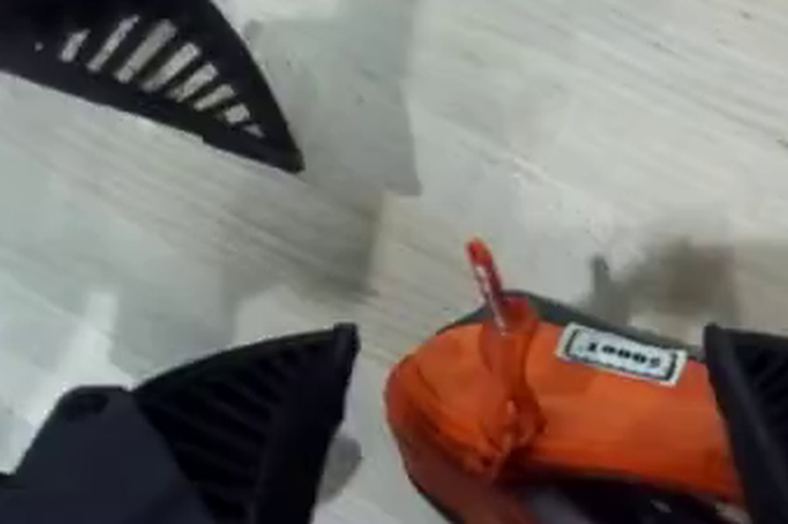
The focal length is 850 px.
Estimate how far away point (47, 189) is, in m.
0.344
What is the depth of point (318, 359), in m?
0.166
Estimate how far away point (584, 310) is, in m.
0.300
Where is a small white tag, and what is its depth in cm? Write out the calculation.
Pixel: (591, 348)
Endpoints: (559, 339), (679, 369)
Span in the image = √((679 - 559)² + (369 - 339)²) = 124 px
Actual span ≈ 3.6 cm
Depth = focal length × actual span / span in the image = 850 × 3.6 / 124 = 24.7 cm
